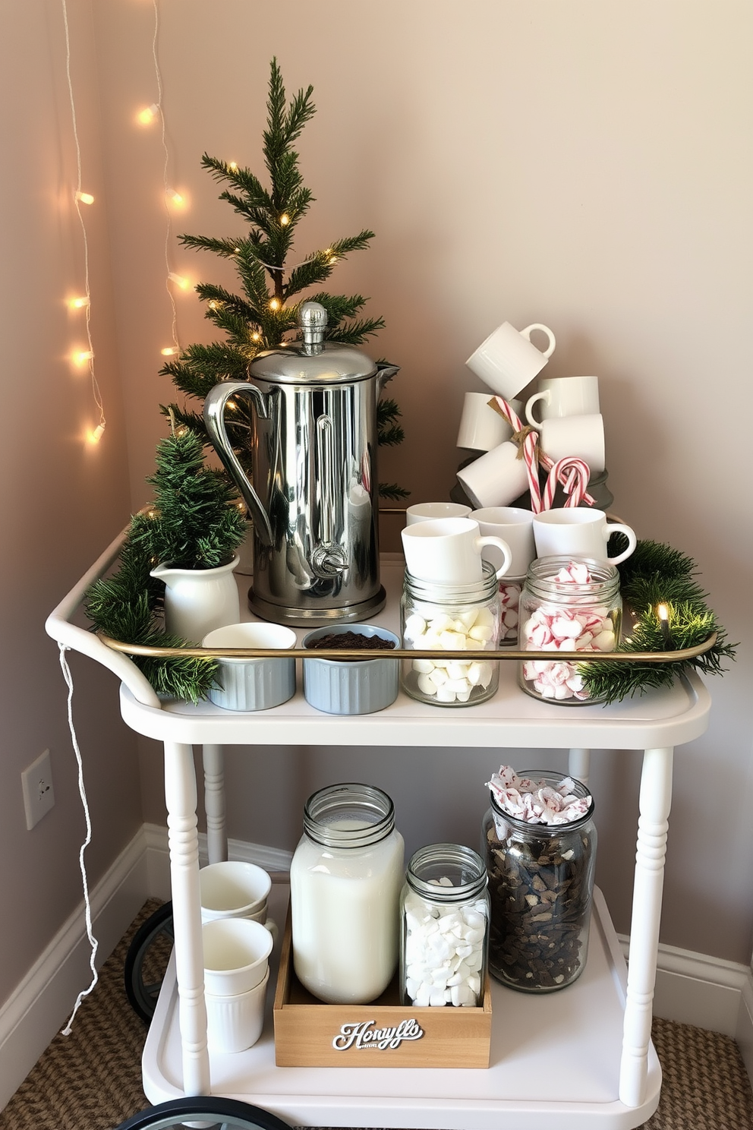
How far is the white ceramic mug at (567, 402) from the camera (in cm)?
119.2
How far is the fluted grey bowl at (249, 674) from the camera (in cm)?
93.5
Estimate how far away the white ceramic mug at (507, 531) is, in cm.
108.0
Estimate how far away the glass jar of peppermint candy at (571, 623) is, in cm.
95.7
